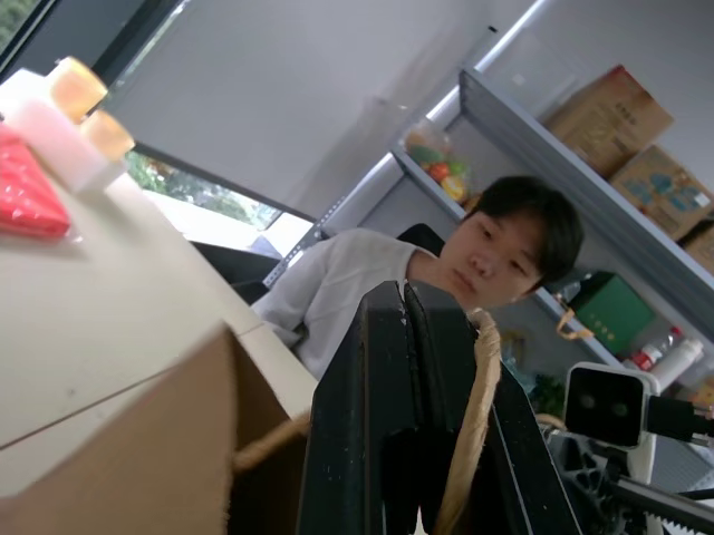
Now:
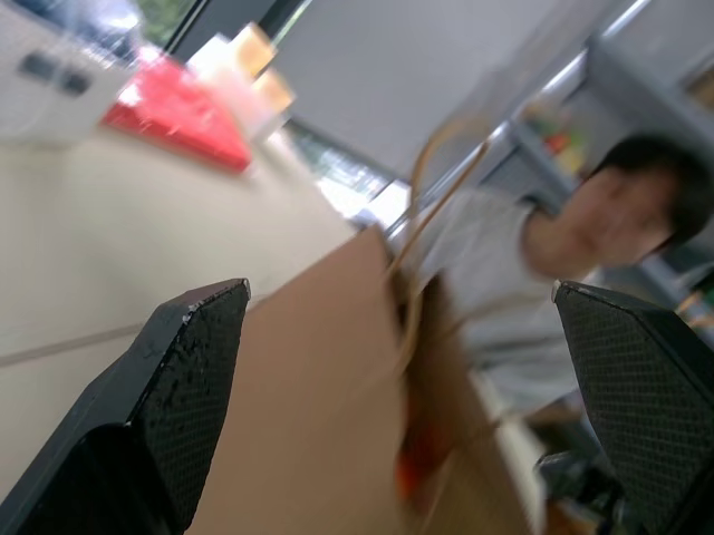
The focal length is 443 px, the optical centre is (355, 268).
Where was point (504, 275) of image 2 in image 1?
hidden
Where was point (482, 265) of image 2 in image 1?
hidden
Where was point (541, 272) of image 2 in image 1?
hidden
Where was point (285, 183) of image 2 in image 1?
[127, 241]
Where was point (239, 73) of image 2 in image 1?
[58, 112]
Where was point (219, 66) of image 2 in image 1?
[30, 103]
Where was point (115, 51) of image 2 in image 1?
out of view
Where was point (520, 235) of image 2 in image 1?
[405, 276]
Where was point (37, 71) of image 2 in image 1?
out of view
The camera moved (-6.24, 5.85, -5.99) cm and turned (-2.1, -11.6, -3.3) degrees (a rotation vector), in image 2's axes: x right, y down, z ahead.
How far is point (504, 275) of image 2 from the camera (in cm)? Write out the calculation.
In image 1: hidden, so can't triangulate
Estimated depth ≈ 85.7 cm
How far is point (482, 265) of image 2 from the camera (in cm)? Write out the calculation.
In image 1: hidden, so can't triangulate
Estimated depth ≈ 87.7 cm
